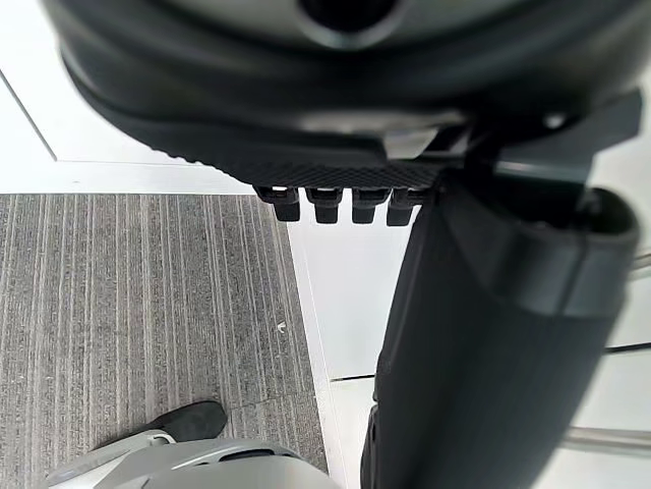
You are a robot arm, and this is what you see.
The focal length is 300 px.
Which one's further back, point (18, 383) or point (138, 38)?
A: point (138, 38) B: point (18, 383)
B: point (18, 383)
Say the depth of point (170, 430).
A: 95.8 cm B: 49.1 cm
B: 49.1 cm
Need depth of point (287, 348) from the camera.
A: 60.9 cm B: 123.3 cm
A: 60.9 cm
